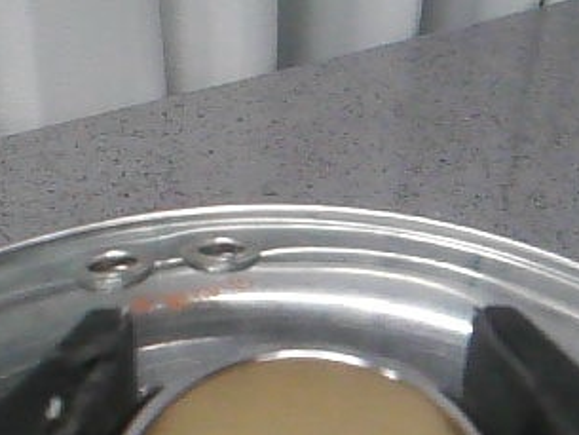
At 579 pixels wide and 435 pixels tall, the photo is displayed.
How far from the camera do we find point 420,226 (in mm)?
207

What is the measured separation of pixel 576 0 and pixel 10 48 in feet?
1.320

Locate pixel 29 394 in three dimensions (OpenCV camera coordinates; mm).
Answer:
(-25, 17, 91)

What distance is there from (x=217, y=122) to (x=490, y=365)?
1.374 ft

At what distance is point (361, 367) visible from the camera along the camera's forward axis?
0.096 metres

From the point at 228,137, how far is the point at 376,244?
0.307m

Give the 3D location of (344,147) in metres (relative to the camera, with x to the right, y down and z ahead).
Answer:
(0.030, -0.038, 0.502)

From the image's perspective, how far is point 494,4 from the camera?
0.660 meters

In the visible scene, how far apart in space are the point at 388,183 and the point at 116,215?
0.137 m

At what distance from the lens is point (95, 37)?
0.493 m

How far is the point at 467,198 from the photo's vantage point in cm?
47.0

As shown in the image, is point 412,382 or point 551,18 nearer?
point 412,382

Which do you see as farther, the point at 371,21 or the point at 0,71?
the point at 371,21

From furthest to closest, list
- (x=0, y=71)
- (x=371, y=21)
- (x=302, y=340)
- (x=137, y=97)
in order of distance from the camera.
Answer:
(x=371, y=21) → (x=137, y=97) → (x=0, y=71) → (x=302, y=340)

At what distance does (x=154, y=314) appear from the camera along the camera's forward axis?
19.4 centimetres

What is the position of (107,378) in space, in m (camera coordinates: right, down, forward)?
(-0.019, 0.016, 0.097)

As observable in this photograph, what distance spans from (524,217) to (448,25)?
0.236 m

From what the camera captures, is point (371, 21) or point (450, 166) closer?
point (450, 166)

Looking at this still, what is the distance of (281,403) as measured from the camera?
9.3 cm

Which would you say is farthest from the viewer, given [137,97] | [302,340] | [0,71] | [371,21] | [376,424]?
[371,21]

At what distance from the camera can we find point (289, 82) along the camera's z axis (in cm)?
55.4

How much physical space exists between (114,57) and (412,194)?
17.9 cm

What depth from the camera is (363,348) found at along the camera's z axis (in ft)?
0.644
